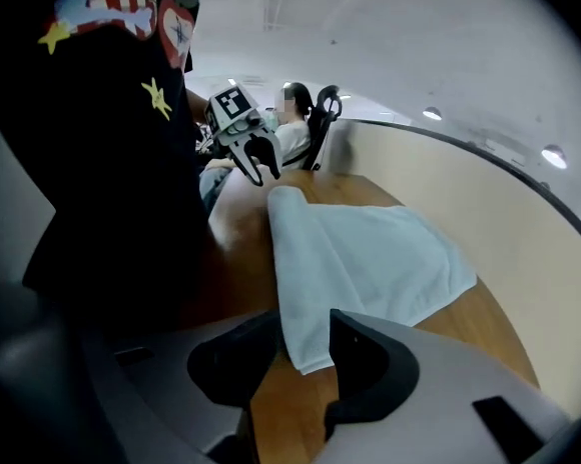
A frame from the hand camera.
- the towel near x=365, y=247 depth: 0.252 metres
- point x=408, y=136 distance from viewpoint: 0.400 metres
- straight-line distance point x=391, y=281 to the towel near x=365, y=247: 0.077 metres
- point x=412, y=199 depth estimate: 0.423 metres
